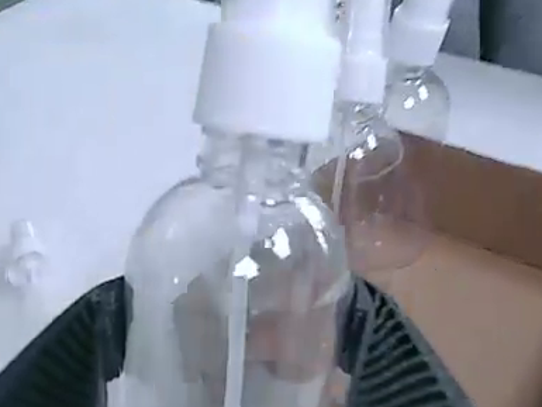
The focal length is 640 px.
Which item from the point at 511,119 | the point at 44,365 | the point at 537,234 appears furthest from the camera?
the point at 511,119

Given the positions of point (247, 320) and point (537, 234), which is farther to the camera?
point (537, 234)

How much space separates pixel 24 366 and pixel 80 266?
0.259 m

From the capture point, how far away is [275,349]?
11.9 centimetres

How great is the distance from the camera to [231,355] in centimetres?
11.8

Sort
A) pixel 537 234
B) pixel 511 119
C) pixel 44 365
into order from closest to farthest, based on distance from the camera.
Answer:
pixel 44 365, pixel 537 234, pixel 511 119

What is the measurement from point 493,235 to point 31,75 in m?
0.411

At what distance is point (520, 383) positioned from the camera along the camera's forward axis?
0.272 metres

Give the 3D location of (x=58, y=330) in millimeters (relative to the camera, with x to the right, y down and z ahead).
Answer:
(-37, 22, 110)

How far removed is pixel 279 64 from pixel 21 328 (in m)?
0.258

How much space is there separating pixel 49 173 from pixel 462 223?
10.37 inches

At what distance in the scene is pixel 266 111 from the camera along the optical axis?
107 millimetres

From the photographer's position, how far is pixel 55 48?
59.7 centimetres

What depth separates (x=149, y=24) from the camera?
2.049 feet

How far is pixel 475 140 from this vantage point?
0.430 metres

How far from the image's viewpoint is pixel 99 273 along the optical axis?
1.128 feet

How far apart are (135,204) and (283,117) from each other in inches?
11.72

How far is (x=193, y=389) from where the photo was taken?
12.2 centimetres

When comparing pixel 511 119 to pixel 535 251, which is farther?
pixel 511 119

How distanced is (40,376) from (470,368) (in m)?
0.222

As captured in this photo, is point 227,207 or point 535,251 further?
point 535,251

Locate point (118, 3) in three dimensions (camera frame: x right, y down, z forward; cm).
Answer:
(-16.5, -21.7, 68.2)

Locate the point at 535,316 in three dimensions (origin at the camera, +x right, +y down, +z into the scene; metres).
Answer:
(0.118, 0.051, 0.299)
